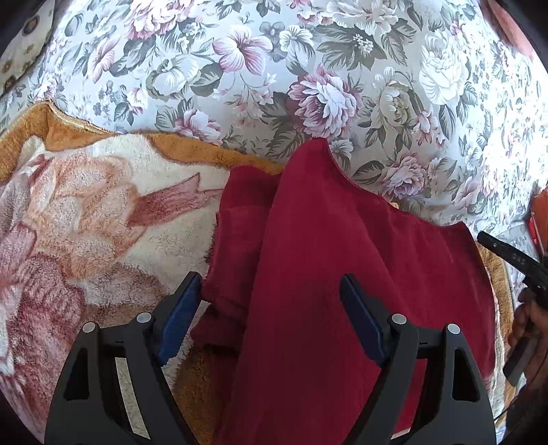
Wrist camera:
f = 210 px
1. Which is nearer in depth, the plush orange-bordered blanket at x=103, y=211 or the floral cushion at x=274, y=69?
plush orange-bordered blanket
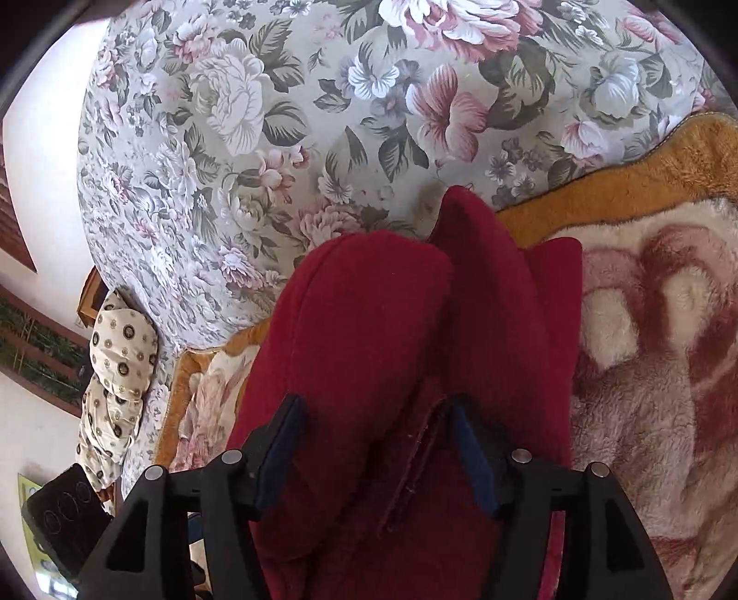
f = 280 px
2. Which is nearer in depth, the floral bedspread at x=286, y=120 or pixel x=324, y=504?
pixel x=324, y=504
